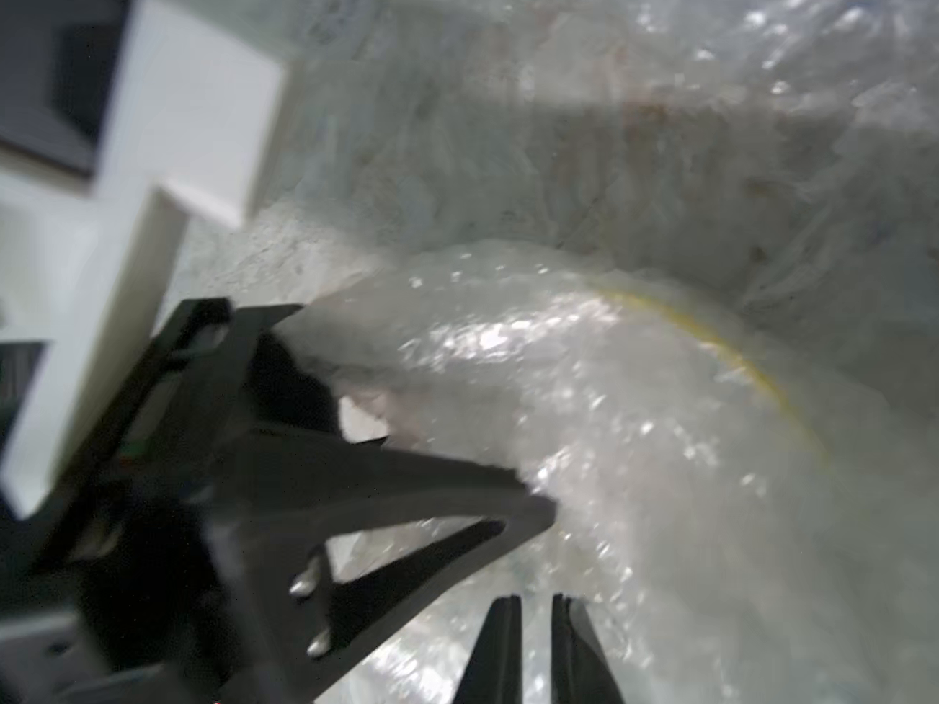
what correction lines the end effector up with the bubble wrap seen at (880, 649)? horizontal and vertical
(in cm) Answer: The planar move that aligns the end effector with the bubble wrap seen at (880, 649) is 9.5 cm right and 3.6 cm down.
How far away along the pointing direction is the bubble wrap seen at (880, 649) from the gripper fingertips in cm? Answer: The remaining forward travel before the fingers are even with the bubble wrap seen at (880, 649) is 2.0 cm.
